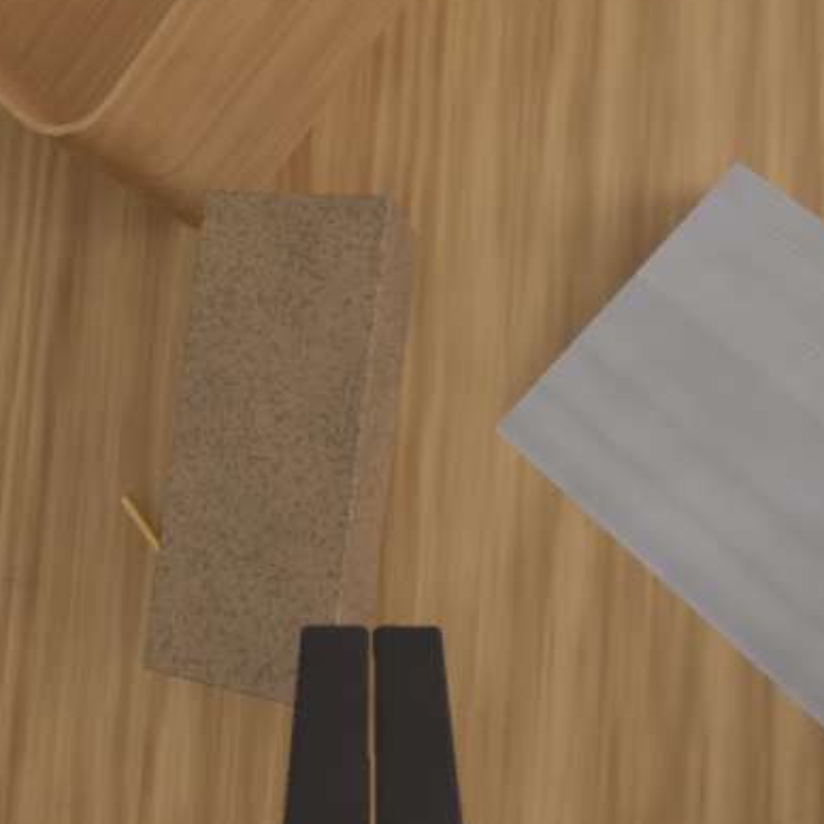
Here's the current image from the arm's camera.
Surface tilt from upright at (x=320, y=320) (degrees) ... 90
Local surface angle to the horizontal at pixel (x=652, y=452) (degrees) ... 12
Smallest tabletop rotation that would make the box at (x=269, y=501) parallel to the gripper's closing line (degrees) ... 82
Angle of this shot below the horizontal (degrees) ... 79
